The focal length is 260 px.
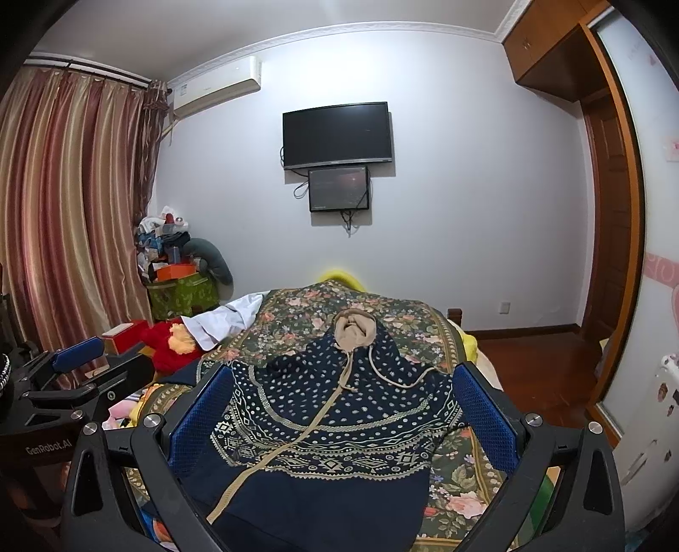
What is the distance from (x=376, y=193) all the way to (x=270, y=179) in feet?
2.511

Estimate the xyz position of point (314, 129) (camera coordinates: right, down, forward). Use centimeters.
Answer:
(-18.5, -107.5, 154.4)

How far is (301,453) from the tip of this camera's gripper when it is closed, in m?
0.301

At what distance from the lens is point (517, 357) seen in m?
1.497

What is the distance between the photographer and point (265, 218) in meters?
1.822

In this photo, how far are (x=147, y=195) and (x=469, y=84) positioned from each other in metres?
2.824

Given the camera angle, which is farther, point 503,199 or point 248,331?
point 503,199

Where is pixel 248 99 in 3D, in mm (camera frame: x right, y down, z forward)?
(-738, -1487, 1584)

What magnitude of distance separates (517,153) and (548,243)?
73.0 centimetres

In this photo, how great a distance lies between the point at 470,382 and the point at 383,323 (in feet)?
2.529

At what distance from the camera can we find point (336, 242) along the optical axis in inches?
70.82

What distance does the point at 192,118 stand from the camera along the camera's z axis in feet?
5.500

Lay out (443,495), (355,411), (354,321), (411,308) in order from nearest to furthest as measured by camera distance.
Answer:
(443,495) → (355,411) → (354,321) → (411,308)

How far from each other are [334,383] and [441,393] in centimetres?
24.4

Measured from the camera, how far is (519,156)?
1.410 m

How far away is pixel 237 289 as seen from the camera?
78.69 inches

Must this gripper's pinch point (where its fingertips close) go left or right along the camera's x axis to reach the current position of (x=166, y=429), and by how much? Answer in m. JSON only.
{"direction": "left", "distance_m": 0.058}

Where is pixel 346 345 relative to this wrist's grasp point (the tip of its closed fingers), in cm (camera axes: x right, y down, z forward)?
(1.0, 11.9, 55.5)

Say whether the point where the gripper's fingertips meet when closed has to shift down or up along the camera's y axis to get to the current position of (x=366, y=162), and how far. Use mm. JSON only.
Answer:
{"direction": "up", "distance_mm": 848}

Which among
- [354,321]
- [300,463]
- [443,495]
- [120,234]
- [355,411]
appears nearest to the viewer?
[443,495]

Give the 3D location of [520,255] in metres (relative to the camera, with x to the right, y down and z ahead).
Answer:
(1.335, -0.233, 1.604)

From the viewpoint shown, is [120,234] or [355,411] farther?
[120,234]

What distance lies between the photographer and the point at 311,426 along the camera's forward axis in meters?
0.423

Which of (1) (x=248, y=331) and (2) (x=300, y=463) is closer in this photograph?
(2) (x=300, y=463)

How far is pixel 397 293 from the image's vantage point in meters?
1.831

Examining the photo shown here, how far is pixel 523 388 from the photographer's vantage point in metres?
1.188

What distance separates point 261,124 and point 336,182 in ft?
2.593
